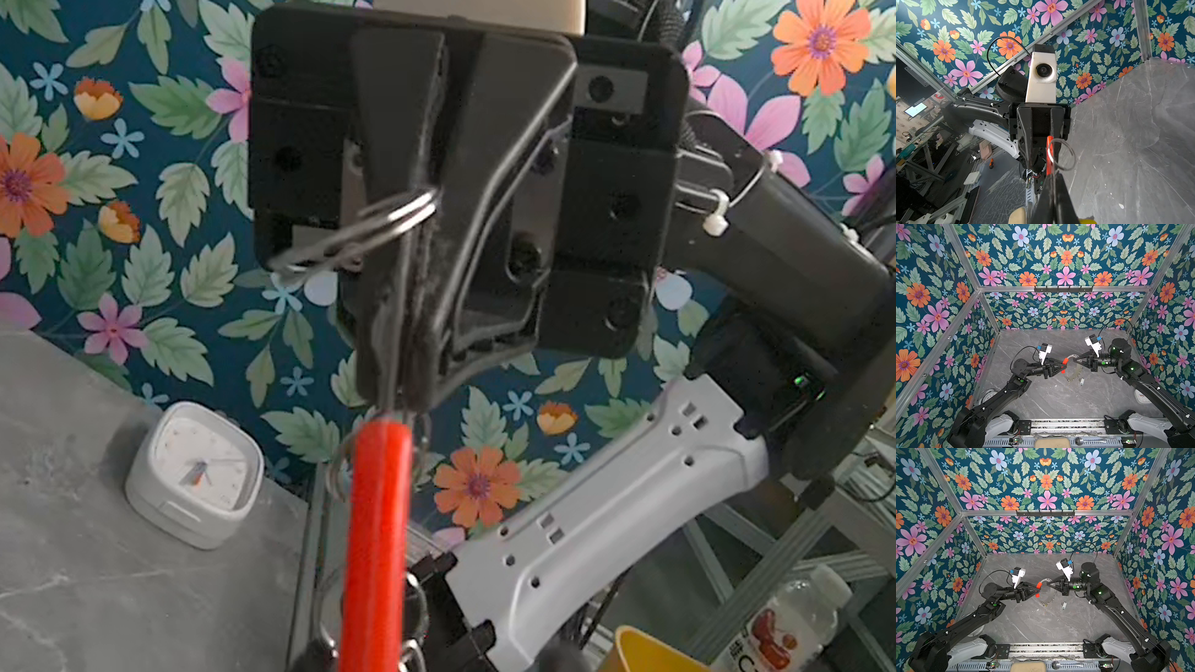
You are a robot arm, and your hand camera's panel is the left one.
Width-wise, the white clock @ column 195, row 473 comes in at 9.4 centimeters.
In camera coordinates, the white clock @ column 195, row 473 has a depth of 61.4 centimeters.
